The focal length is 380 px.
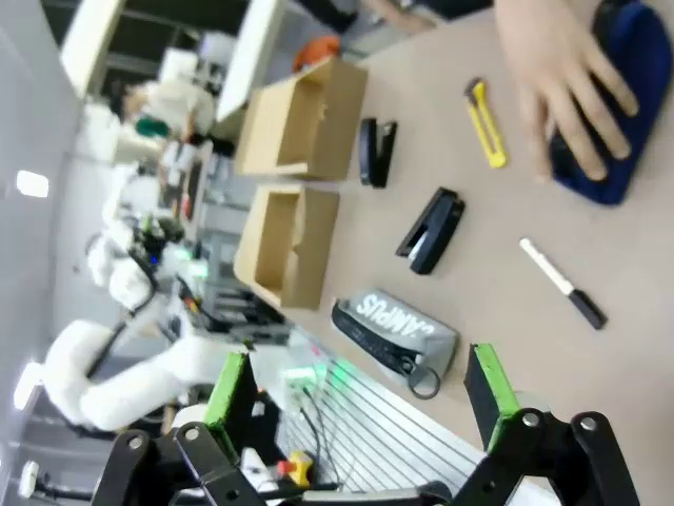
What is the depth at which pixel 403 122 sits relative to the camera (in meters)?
0.614

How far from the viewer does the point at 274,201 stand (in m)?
0.887

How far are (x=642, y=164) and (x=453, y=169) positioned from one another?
0.881ft

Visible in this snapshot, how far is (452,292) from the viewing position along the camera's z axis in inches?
19.04

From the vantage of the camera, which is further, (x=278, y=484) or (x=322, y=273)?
(x=278, y=484)

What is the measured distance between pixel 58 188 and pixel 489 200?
573.7 centimetres

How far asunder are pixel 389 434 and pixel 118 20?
602.8cm

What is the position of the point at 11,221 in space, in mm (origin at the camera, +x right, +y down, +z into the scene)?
(-3204, -413, 2773)

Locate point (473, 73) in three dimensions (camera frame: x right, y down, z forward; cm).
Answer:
(19.7, -27.4, 48.2)

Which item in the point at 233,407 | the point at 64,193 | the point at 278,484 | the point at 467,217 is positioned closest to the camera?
the point at 233,407

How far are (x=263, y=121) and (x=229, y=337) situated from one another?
2037 millimetres

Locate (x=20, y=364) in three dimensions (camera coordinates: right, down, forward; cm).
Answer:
(-366.1, 116.2, 323.6)

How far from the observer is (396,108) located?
0.633m

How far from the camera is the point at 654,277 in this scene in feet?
0.854

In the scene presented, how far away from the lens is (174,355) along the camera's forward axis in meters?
0.863

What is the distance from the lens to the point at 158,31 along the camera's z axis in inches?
172.25

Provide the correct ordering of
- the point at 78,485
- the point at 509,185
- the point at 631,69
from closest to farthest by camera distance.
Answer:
the point at 631,69
the point at 509,185
the point at 78,485

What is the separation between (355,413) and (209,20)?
568.2cm

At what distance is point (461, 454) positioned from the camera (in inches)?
23.01

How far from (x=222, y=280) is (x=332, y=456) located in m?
1.788

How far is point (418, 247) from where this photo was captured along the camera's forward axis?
1.670 ft

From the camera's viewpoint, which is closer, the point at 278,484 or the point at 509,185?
the point at 509,185

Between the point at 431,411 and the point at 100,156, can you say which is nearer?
the point at 431,411
